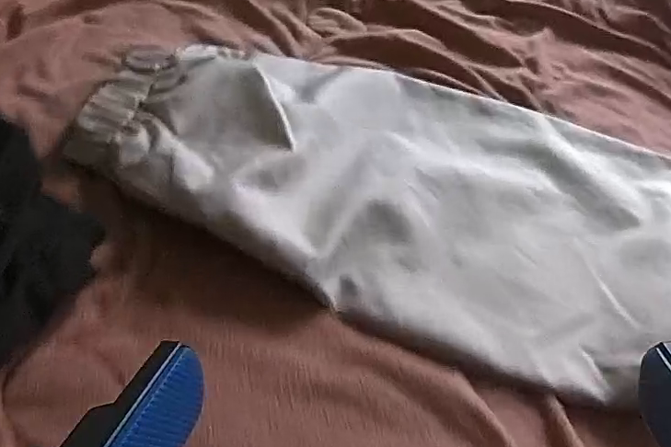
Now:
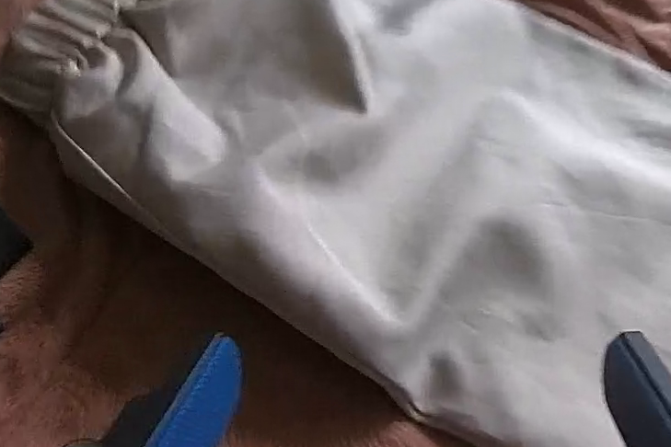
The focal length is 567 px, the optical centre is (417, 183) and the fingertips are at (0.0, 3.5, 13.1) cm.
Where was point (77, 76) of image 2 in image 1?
[123, 141]
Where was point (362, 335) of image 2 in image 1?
[296, 261]
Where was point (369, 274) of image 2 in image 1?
[298, 232]
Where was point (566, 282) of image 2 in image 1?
[424, 239]
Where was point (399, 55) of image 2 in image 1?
[311, 115]
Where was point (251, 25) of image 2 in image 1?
[219, 106]
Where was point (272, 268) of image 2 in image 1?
[246, 229]
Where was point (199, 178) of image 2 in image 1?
[203, 188]
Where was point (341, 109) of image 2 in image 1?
[278, 149]
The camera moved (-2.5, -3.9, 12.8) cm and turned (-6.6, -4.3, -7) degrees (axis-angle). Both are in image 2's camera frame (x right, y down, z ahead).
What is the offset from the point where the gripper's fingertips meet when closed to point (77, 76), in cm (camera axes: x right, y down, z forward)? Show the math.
Match in image 1: (123, 141)
Lens distortion: significant, but it mostly cancels in the depth
Without the rotation = (123, 141) rotated by (6.6, 4.3, 7) degrees = (181, 45)
Shift in x = 181 - 77 = 104 px
Pixels from centre = 181 - 417 = -236 px
Depth = (focal length * move right - pixels from centre * move ahead) / shift = (567 * (-2.5) - (-236) * 12.8) / 104 = (-1417.5 - (-3020.8)) / 104 = 1603.3 / 104 = 15.4 cm
Right of the camera: about -10.8 cm
Down from the camera: about -3.4 cm
From the fingertips = (right, down, depth) - fingertips = (-10.8, -3.4, 15.4) - (0.0, 3.5, 13.1) = (-10.8, -6.9, 2.3) cm
Would the fingertips close on that exact spot? no
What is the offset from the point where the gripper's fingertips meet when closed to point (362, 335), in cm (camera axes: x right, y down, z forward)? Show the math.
Match in image 1: (296, 261)
Lens distortion: small
Without the rotation = (296, 261) rotated by (6.6, 4.3, 7) degrees = (336, 182)
Shift in y = 182 - 335 = -153 px
Pixels from centre = 182 - 183 = -1 px
Depth = (focal length * move down - pixels from centre * move ahead) / shift = (567 * (-3.9) - (-1) * 12.8) / (-153) = (-2211.3 - (-12.8)) / (-153) = -2198.5 / (-153) = 14.4 cm
Right of the camera = (x - centre x) * depth / focal length = (362 - 417) * 14.4 / 567 = -1.4 cm
Down from the camera = (y - centre y) * depth / focal length = (335 - 183) * 14.4 / 567 = 3.9 cm
From the fingertips = (right, down, depth) - fingertips = (-1.4, 3.9, 14.4) - (0.0, 3.5, 13.1) = (-1.4, 0.4, 1.3) cm
Would the fingertips close on that exact spot? maybe
